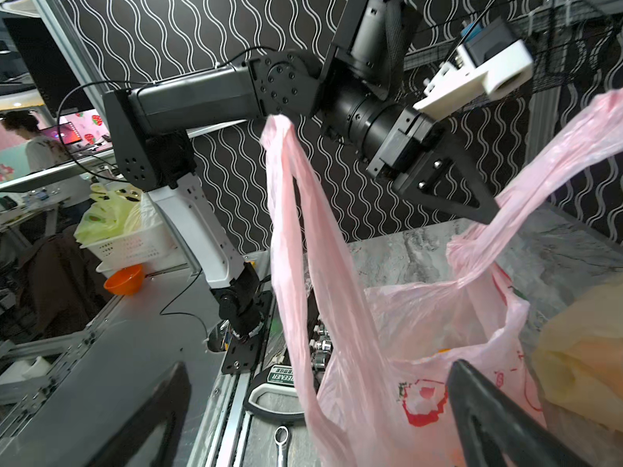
> Given the spot at pixel (566, 288) and the spot at pixel (598, 434), return the one farther from the camera.
the spot at pixel (566, 288)
> Measure how far the spot at pixel (521, 417) and the spot at pixel (566, 288) are from each other.
~56.0 cm
> Out of the spot at pixel (454, 161) and the spot at pixel (521, 417), which one is the farther away?
the spot at pixel (454, 161)
> Camera distance of the spot at pixel (595, 124)?
~15.0 cm
> The spot at pixel (476, 371) vs the spot at pixel (95, 424), which is nearer the lens?
the spot at pixel (476, 371)
> Can you measure the spot at pixel (476, 371) to the spot at pixel (595, 124)?
~16.9 cm
> Next, the distance between the spot at pixel (454, 161) and the spot at pixel (95, 424).
~72.4 cm
